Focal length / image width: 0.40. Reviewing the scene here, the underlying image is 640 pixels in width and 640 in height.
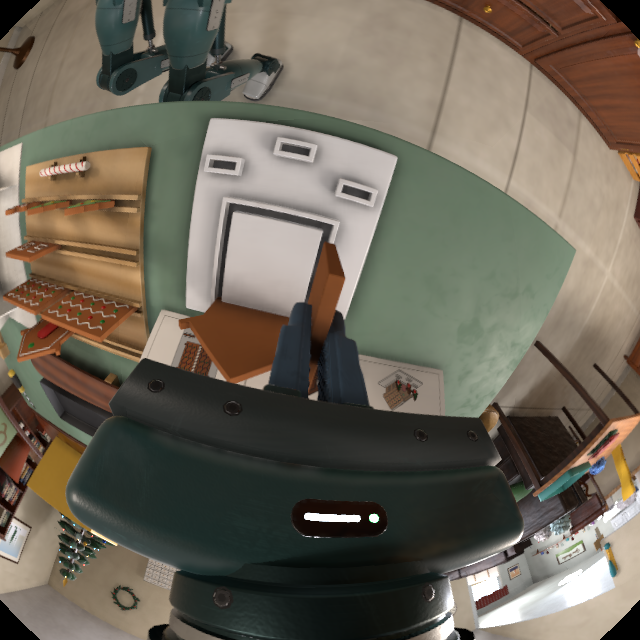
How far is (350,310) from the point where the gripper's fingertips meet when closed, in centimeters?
16.7

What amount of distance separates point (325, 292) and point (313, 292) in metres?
0.049

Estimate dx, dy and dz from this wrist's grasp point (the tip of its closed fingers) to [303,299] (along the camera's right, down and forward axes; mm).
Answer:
(-15, -23, 126)

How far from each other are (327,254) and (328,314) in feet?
0.127

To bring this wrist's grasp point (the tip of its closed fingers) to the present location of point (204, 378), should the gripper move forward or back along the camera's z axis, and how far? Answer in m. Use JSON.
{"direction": "back", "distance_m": 0.092}

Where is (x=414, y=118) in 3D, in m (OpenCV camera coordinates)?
(0.361, -0.769, 0.718)

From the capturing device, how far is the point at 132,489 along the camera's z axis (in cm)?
3.0

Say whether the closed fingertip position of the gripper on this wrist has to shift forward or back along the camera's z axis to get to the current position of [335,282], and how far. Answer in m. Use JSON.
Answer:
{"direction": "back", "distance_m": 0.043}

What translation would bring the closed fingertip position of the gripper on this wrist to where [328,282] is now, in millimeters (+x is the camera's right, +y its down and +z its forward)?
(7, -16, -43)

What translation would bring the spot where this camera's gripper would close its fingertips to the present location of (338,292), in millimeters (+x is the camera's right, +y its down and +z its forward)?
(11, -12, -41)

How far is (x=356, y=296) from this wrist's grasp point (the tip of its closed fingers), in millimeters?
162

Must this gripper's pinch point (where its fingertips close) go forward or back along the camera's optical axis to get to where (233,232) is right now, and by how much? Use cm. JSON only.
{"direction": "forward", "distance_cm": 8.9}

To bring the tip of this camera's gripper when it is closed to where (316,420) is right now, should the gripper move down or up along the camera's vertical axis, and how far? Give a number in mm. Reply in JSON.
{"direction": "down", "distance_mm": 25}

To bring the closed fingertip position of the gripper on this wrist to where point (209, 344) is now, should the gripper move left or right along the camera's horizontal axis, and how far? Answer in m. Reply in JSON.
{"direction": "left", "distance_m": 0.095}

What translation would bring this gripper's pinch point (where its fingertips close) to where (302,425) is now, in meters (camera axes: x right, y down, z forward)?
(-0.001, 0.025, -0.095)

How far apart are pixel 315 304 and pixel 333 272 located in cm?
2.6

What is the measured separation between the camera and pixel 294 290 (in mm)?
273

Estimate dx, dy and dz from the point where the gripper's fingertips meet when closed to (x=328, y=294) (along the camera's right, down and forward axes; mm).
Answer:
(7, -11, -40)

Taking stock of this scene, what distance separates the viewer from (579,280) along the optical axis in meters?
1.006

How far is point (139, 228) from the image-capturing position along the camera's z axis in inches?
9.73
